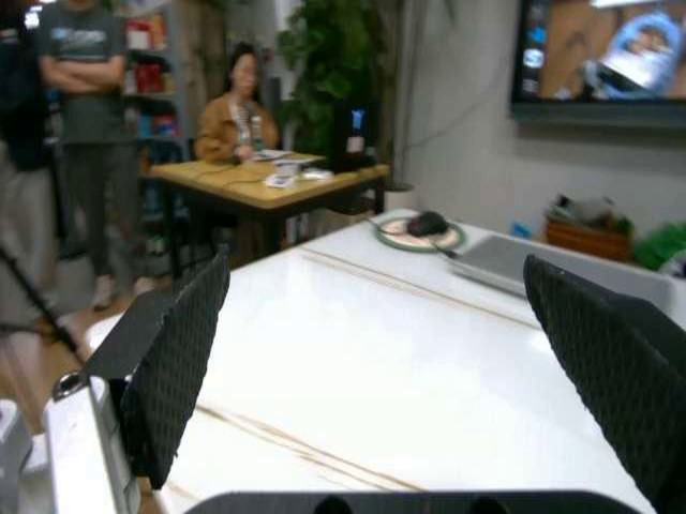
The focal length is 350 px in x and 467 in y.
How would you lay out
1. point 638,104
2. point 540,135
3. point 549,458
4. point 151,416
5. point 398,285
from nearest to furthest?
point 151,416 < point 549,458 < point 398,285 < point 638,104 < point 540,135

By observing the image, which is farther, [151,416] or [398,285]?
[398,285]

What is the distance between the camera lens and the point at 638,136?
175.7cm

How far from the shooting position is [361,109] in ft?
5.54

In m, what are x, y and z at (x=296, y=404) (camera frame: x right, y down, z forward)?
(-0.048, 0.119, 0.378)

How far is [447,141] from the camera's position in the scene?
2446 mm

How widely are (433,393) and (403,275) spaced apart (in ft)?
0.83

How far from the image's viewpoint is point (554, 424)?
33.7 centimetres

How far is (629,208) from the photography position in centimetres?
183.3

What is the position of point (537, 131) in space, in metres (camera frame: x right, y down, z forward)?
(1.181, -0.571, 2.059)

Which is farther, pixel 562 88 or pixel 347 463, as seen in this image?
pixel 562 88

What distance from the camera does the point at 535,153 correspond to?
2.09 meters

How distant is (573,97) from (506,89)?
390mm

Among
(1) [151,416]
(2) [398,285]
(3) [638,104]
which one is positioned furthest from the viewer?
(3) [638,104]

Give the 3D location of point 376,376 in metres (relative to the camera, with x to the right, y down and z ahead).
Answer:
(0.043, 0.104, 0.408)

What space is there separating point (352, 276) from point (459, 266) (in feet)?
0.62

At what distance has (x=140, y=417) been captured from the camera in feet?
0.23

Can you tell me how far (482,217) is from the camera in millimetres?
2372

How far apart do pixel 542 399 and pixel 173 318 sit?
0.39 m

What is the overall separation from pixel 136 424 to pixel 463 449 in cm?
31.4

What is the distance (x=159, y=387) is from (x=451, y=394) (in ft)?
1.16

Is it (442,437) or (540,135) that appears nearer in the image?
(442,437)

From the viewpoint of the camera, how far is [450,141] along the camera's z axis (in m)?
2.43
